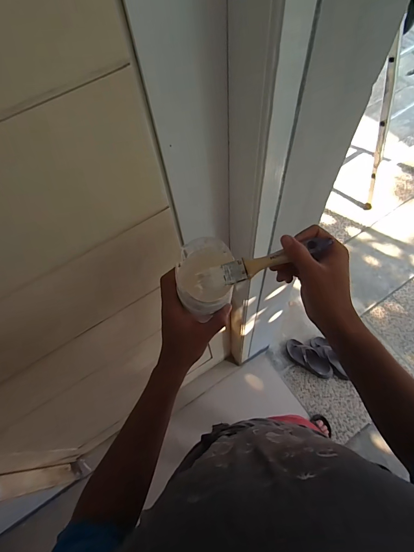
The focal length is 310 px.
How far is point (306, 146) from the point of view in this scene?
1.431 feet

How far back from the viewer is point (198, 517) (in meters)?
0.259

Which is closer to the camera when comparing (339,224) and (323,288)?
(323,288)

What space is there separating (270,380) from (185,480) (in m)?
1.398

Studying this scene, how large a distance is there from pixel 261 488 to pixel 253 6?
1.510 feet

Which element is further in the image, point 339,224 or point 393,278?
point 339,224

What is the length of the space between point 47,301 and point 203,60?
46.5 centimetres

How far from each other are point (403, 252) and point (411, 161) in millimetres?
714

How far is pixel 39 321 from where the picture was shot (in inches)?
23.22

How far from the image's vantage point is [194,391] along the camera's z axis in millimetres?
1617

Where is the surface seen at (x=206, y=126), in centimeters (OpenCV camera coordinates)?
(-0.1, -20.5, 43.0)

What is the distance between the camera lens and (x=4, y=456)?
3.197 feet

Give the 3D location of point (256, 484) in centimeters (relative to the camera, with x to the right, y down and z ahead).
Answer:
(4.5, 19.0, 28.4)

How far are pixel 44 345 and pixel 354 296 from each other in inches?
66.64

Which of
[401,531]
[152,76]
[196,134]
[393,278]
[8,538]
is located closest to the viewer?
[401,531]

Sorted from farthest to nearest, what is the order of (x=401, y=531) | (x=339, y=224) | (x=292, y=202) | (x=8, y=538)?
(x=339, y=224) > (x=8, y=538) > (x=292, y=202) > (x=401, y=531)

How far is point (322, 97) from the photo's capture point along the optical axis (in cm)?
37.6

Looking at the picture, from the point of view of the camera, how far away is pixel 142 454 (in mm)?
448

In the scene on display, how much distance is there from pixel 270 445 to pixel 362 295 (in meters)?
1.685

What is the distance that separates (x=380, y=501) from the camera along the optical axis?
0.798 ft

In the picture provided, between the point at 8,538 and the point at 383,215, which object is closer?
the point at 8,538

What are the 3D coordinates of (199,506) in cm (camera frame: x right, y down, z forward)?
(-0.6, 20.1, 27.2)

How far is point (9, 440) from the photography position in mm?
997
